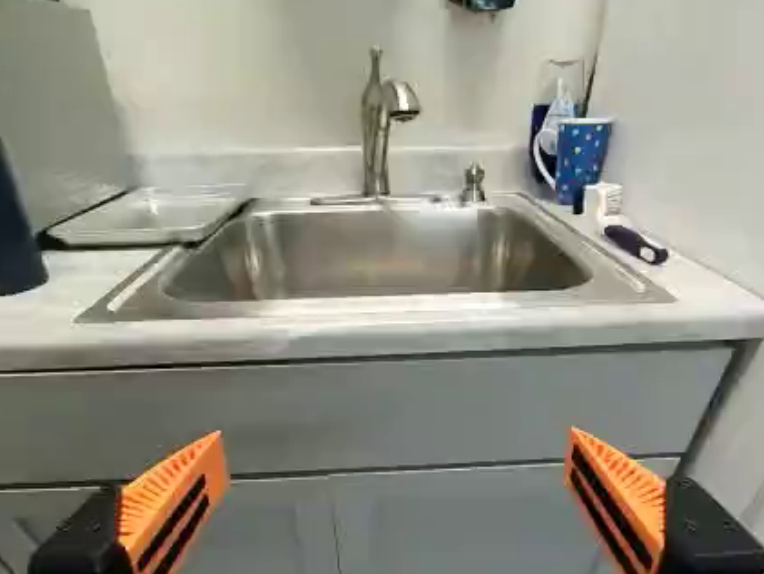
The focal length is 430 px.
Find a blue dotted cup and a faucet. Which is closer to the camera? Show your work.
Blue dotted cup: at (583, 142), depth ≈ 71.1 cm
Faucet: at (398, 93), depth ≈ 57.5 cm
Depths: 57.5 < 71.1
Closer: faucet
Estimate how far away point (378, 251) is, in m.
0.80
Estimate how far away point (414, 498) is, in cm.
51.6
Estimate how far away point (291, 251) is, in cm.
79.3
